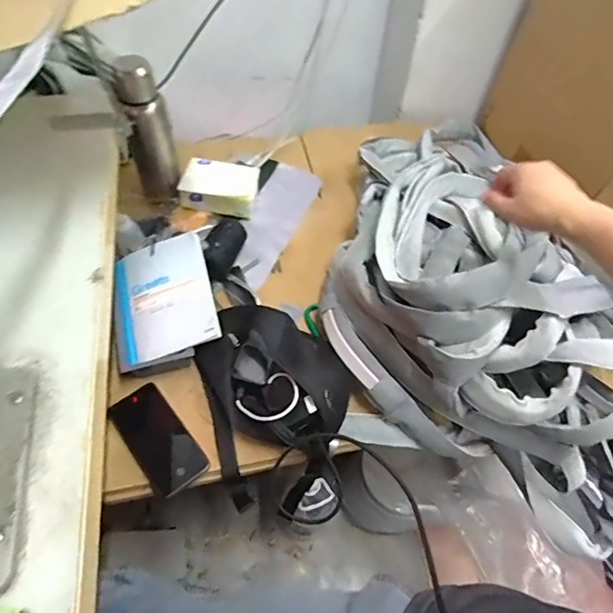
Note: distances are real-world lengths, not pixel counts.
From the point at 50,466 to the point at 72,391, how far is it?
0.221ft

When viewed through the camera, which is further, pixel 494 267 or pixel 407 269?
pixel 407 269

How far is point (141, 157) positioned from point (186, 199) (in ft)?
0.338

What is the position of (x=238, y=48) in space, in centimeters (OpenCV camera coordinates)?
(-15.9, -60.5, 109.4)

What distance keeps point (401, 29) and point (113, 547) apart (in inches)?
47.41

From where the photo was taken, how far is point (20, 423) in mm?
404

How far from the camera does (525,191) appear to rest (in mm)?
525

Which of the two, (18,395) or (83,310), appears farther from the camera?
(83,310)

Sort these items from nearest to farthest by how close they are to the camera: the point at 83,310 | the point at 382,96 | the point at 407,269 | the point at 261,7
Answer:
the point at 83,310
the point at 407,269
the point at 261,7
the point at 382,96

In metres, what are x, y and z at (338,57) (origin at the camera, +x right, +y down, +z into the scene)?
(0.076, -0.585, 1.096)

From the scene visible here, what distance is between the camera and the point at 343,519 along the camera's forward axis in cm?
106.7

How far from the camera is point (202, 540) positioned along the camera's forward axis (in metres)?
1.043

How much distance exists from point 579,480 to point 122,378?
0.662 meters

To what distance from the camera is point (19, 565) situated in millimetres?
357

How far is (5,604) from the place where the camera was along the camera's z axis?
33.7 cm

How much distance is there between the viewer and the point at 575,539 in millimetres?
660

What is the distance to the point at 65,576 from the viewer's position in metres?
0.353

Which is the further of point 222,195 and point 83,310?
point 222,195

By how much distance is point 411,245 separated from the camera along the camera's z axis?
700mm

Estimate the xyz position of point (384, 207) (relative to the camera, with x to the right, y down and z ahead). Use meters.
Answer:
(0.123, -0.155, 0.733)

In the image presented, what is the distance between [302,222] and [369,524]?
0.689 metres

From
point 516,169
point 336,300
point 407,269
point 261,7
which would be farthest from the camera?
point 261,7

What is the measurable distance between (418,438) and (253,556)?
2.015 feet
